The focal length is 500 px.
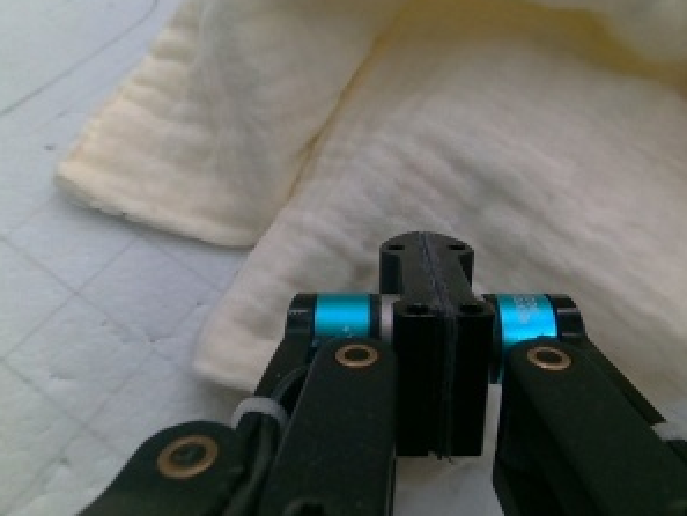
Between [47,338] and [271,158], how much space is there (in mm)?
62

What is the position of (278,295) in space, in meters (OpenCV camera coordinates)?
(-0.013, 0.007, 0.101)

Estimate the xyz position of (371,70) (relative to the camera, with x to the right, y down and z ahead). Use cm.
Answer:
(0.8, -5.0, 13.3)

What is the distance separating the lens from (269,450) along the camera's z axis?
2.34 inches

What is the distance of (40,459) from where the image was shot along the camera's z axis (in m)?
0.099

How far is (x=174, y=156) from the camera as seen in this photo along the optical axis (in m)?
0.135

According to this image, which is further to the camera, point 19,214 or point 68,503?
point 19,214

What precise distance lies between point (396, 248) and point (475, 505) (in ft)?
0.185

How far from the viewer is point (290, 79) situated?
0.384ft

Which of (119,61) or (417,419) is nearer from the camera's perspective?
(417,419)

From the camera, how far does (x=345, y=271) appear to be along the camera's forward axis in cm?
10.6

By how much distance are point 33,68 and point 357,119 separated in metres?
0.100

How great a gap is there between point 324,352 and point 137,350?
0.190 ft

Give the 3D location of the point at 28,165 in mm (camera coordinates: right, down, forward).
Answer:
(-81, -24, 133)

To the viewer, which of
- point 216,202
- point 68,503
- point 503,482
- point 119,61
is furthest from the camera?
point 119,61

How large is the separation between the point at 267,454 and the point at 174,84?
117 millimetres

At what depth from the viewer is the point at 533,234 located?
4.12 inches

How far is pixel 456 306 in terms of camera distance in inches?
3.08

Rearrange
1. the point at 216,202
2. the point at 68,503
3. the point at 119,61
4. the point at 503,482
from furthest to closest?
1. the point at 119,61
2. the point at 216,202
3. the point at 68,503
4. the point at 503,482

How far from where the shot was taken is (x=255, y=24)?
109 millimetres

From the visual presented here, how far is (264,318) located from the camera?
98mm
